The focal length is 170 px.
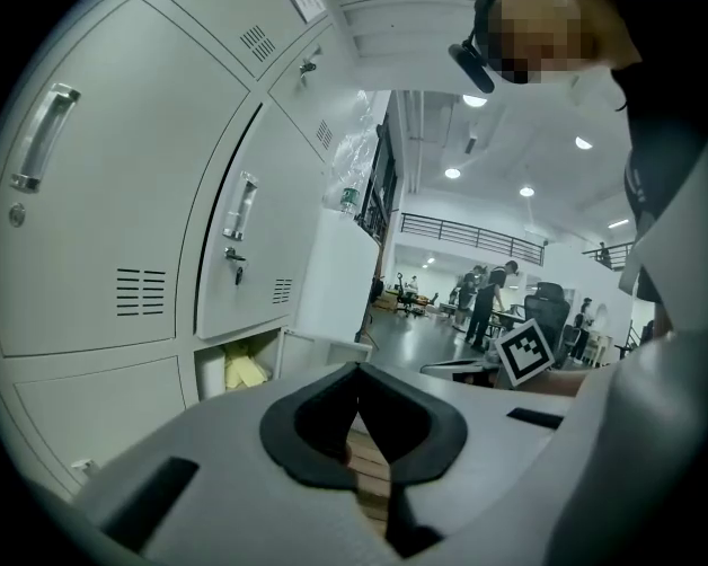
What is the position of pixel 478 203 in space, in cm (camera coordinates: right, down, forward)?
(447.9, -285.0, 497.0)

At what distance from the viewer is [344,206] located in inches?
22.80

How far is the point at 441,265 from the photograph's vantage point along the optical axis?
528.6 cm

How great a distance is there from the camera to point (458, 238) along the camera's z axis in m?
5.295

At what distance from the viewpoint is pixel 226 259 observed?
23.4 centimetres

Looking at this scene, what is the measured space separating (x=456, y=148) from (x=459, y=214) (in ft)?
7.512

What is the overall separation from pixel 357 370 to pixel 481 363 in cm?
22.1

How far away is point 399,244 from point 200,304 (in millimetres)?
5784

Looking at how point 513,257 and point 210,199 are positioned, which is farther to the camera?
point 513,257

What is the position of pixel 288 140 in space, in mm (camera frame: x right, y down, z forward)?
(-140, -302, 283)

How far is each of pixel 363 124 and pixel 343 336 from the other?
1.019m

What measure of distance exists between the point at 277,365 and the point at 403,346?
2.206m

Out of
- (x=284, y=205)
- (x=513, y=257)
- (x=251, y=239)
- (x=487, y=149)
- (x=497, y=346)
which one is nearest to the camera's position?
(x=497, y=346)

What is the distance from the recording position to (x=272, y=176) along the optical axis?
279 millimetres

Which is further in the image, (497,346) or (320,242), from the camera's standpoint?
(320,242)

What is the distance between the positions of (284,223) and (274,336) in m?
0.361

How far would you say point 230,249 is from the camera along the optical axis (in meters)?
0.238

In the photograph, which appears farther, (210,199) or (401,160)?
(401,160)

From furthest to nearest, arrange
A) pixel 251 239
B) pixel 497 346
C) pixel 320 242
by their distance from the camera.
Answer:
1. pixel 320 242
2. pixel 251 239
3. pixel 497 346

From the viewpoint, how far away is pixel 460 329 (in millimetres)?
3752

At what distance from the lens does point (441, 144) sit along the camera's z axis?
12.004 ft

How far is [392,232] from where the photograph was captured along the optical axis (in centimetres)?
522.3

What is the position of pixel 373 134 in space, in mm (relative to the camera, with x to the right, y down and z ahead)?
(115, -869, 802)
